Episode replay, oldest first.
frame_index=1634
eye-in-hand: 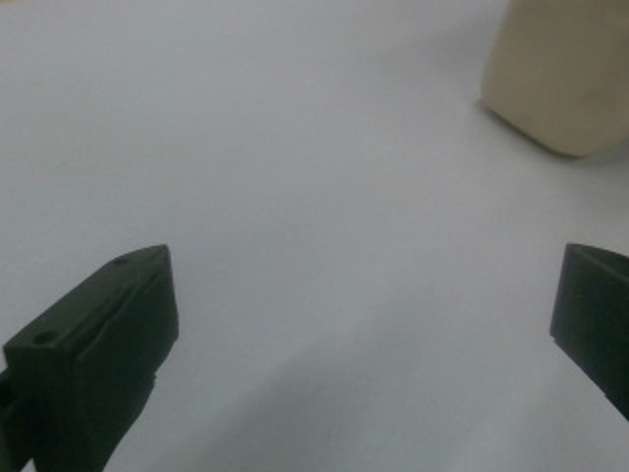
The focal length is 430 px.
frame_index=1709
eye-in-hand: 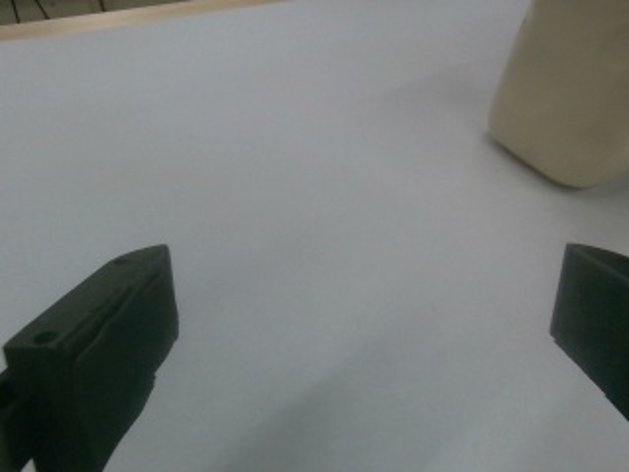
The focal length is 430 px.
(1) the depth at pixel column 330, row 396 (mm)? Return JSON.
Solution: {"answer_mm": 152}
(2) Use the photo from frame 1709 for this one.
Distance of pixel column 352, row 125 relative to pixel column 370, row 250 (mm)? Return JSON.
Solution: {"answer_mm": 108}
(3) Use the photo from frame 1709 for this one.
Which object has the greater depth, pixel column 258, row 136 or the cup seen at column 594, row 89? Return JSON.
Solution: {"answer": "pixel column 258, row 136"}
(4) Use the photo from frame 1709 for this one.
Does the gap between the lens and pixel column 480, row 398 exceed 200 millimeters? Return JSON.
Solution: {"answer": false}
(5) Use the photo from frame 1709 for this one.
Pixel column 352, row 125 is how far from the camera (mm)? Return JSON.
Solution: {"answer_mm": 276}
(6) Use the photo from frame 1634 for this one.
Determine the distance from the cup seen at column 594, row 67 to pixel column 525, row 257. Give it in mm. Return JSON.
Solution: {"answer_mm": 93}
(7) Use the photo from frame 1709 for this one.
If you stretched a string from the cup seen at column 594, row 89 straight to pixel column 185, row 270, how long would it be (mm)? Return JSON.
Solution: {"answer_mm": 210}
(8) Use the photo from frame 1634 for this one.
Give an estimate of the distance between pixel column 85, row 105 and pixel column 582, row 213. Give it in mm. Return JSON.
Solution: {"answer_mm": 263}
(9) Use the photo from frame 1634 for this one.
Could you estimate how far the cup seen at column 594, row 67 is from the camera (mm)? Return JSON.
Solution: {"answer_mm": 190}
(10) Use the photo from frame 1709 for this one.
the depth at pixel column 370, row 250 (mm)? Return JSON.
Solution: {"answer_mm": 202}
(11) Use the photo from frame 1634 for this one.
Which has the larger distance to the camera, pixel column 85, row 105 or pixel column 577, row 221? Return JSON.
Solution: {"answer": "pixel column 85, row 105"}
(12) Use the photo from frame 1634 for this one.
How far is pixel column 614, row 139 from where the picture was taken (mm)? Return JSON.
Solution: {"answer_mm": 220}
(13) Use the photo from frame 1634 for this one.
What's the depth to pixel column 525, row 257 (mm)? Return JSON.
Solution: {"answer_mm": 183}
